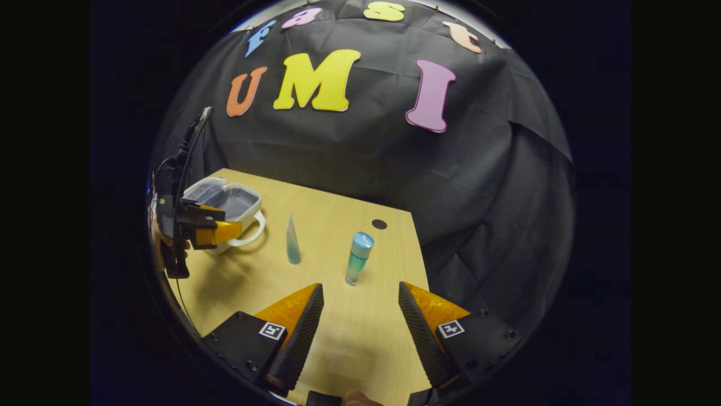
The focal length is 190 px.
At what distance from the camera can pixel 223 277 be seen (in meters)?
0.28

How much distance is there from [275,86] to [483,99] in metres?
0.86

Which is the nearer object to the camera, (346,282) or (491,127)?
(346,282)

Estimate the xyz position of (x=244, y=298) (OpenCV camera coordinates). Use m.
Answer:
(-0.243, 0.216, 0.255)

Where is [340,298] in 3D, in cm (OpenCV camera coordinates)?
(-4.6, 22.1, 32.7)

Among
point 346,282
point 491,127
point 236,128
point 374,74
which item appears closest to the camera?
point 346,282

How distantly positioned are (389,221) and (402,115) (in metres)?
0.43

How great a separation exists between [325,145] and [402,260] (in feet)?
1.70

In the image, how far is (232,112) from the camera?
60.7cm

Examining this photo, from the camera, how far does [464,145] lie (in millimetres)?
572

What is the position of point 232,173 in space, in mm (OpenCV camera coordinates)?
(-665, -187, 718)

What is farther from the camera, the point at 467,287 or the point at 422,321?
the point at 467,287

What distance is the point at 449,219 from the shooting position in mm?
755

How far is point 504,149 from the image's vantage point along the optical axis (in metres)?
0.55

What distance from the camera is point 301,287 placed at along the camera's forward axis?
12.87 inches

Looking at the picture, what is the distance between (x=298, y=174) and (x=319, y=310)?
0.69 m

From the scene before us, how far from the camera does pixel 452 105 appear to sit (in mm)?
480

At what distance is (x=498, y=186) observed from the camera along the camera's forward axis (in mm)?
643

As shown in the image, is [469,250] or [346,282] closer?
[346,282]

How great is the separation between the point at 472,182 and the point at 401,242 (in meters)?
0.44

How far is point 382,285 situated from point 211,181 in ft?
2.31

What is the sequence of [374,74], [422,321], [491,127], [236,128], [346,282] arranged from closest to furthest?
[422,321]
[346,282]
[374,74]
[491,127]
[236,128]

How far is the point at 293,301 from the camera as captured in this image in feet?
0.34
